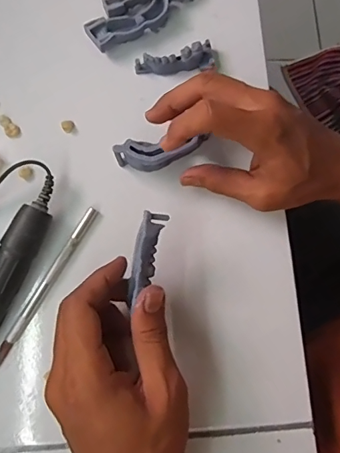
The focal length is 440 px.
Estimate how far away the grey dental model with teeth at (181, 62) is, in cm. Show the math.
Edges: (135, 65), (215, 54)
Actual span ≈ 7.5 cm
Span in pixels = √((215 - 135)² + (65 - 54)²) = 81 px
Depth = focal length · actual span / span in pixels = 440 · 7.5 / 81 = 40.7 cm
